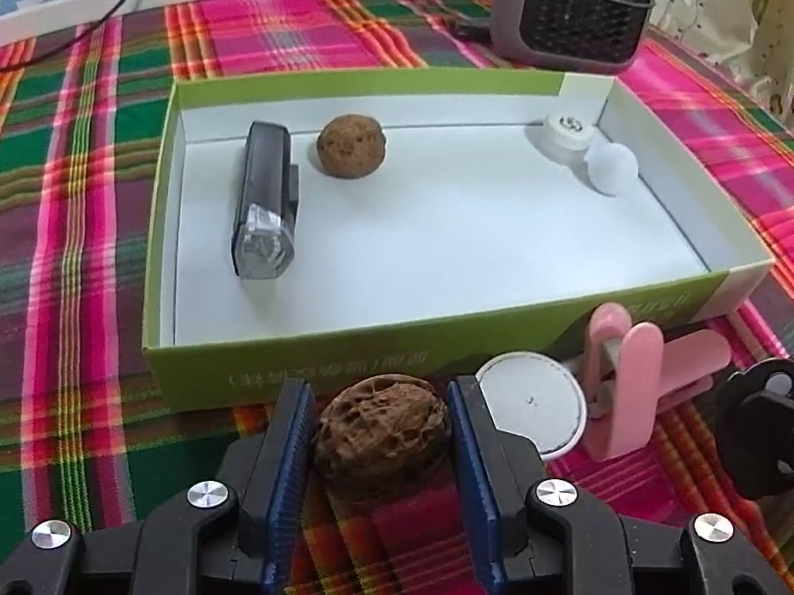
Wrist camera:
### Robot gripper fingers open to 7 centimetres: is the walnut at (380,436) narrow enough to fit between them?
Yes.

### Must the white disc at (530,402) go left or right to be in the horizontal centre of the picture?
left

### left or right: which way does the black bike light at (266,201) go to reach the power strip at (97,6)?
left

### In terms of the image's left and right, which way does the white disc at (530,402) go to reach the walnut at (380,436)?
left

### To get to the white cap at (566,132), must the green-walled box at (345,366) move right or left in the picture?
right

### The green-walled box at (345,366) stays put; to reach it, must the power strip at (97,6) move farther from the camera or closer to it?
closer

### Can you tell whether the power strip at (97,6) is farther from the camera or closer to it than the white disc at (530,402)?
farther

